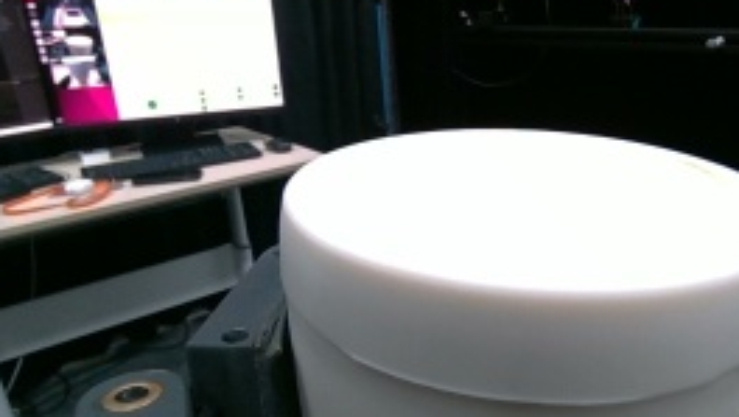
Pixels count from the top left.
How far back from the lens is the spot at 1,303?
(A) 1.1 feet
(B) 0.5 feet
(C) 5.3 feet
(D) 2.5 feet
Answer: C
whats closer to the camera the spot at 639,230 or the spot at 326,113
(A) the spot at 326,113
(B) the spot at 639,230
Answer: B
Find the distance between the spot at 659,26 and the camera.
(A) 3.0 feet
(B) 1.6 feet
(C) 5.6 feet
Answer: A
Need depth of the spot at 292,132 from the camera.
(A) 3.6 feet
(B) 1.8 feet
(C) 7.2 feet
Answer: C
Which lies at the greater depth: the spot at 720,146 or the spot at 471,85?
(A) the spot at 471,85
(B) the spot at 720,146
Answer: A
